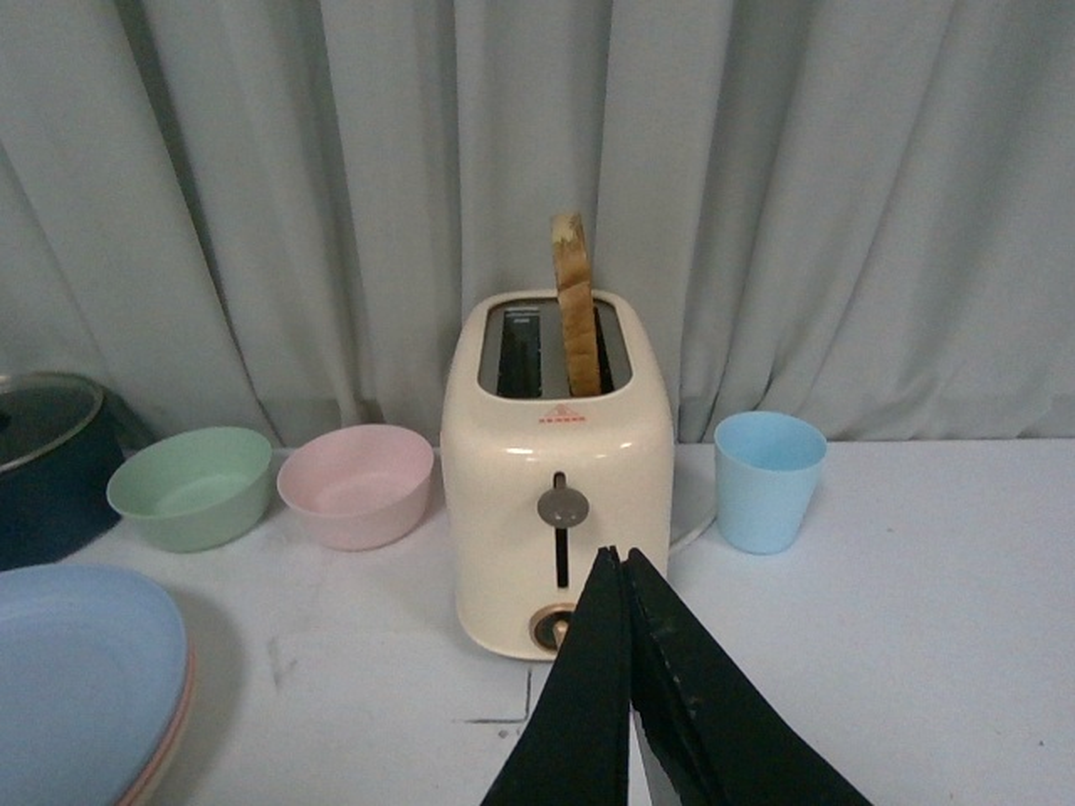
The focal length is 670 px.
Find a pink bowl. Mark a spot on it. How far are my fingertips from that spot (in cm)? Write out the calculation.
Where the fingertips would meet: at (591, 561), depth ~ 10.0 cm
Pink bowl: at (356, 482), depth ~ 56.1 cm
Ahead = object depth - fingertip depth = 56.1 - 10.0 = 46.1 cm
Right of the fingertips ~ -16.0 cm
Down from the fingertips ~ 3.8 cm
Distance = sqrt(ahead**2 + right**2 + down**2) = sqrt(46.1**2 + (-16.0)**2 + 3.8**2) = 48.9 cm
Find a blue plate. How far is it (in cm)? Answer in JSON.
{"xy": [91, 633], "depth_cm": 41.8}
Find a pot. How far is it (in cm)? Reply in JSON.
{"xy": [61, 454], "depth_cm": 47.5}
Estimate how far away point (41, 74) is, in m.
0.413
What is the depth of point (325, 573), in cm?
47.8
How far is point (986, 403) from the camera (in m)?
0.565
